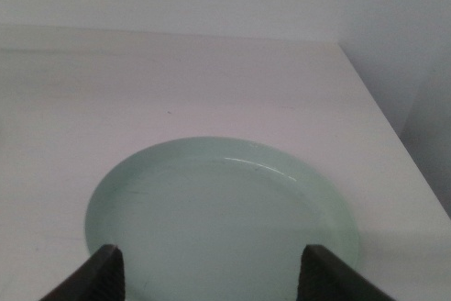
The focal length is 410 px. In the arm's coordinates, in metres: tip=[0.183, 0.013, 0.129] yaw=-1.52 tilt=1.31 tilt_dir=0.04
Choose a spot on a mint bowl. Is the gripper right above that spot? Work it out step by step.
Mint bowl: at (220, 217)
Where the gripper would land: below the picture
Gap right in the picture ≈ 0.019 m
Gap up in the picture ≈ 0.153 m
Picture right, in the arm's axes = (cos(yaw), sin(yaw)) = (cos(-1.52), sin(-1.52)) = (0.051, -0.999)
Picture up, in the arm's axes = (-sin(yaw), cos(yaw)) = (0.999, 0.051)
Move = gap right * picture right + gap up * picture up = 0.019 * (0.051, -0.999) + 0.153 * (0.999, 0.051) = (0.154, -0.011) m
New position = tip + move = (0.183, 0.013) + (0.154, -0.011) = (0.337, 0.002) m
Distance to move = sqrt(0.154^2 + (-0.011)^2) = 0.154 m
Lined up (within 0.02 m)? 0.154 >= 0.02, so no
